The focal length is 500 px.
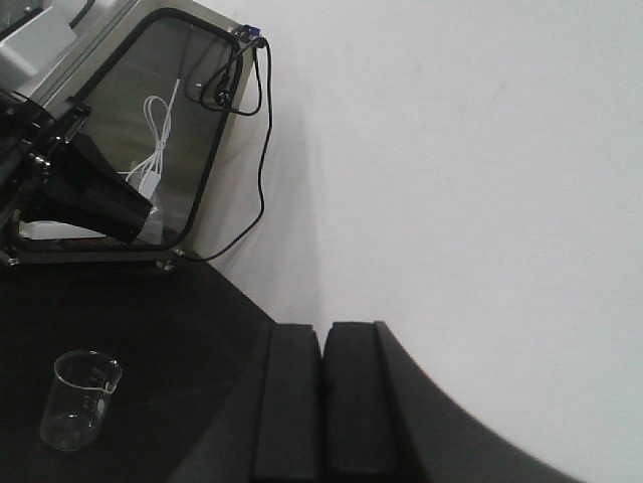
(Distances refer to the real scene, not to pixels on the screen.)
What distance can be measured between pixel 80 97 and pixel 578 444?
919 millimetres

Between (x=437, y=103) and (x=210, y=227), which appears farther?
(x=210, y=227)

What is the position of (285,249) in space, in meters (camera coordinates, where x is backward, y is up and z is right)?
(-1.128, -0.052, -0.081)

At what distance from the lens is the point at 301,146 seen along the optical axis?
1110mm

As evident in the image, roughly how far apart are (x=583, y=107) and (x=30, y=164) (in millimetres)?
736

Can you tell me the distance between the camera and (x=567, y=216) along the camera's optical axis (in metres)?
0.763

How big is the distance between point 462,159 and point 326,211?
316 millimetres

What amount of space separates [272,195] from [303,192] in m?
0.098

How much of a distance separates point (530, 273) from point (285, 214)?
21.56 inches

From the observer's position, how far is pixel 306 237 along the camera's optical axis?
1.089 meters

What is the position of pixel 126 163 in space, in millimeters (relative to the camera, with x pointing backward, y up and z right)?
(-960, 122, -378)

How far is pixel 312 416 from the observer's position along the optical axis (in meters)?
0.084

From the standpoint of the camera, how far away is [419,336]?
0.905 metres

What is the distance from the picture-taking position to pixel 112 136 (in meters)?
0.928

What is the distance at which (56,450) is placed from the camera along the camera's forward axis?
0.600 metres

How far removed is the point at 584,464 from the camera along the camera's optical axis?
72.6 cm

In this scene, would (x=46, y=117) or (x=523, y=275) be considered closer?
(x=46, y=117)

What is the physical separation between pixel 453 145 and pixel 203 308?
612 mm

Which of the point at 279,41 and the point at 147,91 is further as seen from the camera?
the point at 279,41

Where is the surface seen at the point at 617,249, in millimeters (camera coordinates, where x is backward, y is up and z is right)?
(-720, -32, 427)

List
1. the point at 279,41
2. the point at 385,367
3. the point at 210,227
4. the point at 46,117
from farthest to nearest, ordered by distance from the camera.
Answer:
the point at 210,227 > the point at 279,41 > the point at 46,117 > the point at 385,367

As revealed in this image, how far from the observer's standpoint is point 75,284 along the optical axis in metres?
0.976

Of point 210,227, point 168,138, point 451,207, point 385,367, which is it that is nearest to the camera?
point 385,367
